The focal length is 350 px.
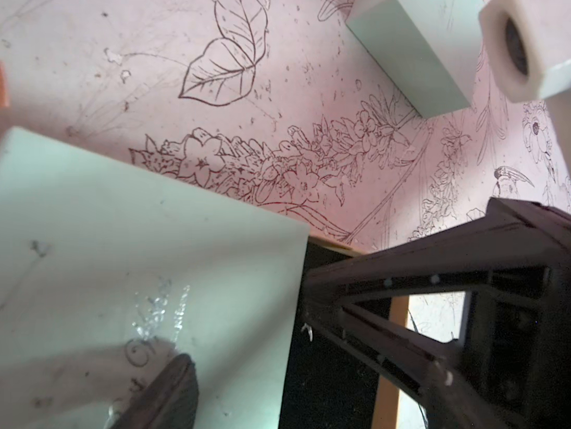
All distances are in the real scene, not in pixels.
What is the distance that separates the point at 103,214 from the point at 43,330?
0.086 feet

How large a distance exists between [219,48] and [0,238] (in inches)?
4.18

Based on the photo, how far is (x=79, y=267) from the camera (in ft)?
0.293

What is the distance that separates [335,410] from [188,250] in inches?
3.82

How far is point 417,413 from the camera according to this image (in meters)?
0.227

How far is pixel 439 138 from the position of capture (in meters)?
0.261

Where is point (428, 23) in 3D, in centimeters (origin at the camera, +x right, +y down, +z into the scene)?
(8.4, -10.5, 19.0)

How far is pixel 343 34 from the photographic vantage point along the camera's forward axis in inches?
7.85

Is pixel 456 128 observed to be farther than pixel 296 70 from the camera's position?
Yes

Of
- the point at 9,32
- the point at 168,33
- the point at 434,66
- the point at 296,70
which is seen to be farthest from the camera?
the point at 434,66

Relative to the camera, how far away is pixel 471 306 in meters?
0.120

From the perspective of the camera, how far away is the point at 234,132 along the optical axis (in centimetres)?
15.5

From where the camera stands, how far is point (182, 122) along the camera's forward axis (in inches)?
5.55

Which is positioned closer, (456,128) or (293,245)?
(293,245)

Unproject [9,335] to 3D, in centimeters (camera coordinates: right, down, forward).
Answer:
(-5.8, 2.3, 8.2)

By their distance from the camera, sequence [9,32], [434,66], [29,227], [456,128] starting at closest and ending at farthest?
[29,227]
[9,32]
[434,66]
[456,128]

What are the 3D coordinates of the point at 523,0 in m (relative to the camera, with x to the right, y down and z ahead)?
(0.062, -0.052, 0.082)

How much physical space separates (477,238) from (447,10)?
162 mm

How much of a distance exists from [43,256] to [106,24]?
8.3 centimetres

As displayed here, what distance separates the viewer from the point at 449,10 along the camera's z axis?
0.677 feet

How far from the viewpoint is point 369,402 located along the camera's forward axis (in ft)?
0.546

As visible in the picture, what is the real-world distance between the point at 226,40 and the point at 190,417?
0.133 meters

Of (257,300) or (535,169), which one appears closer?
(257,300)
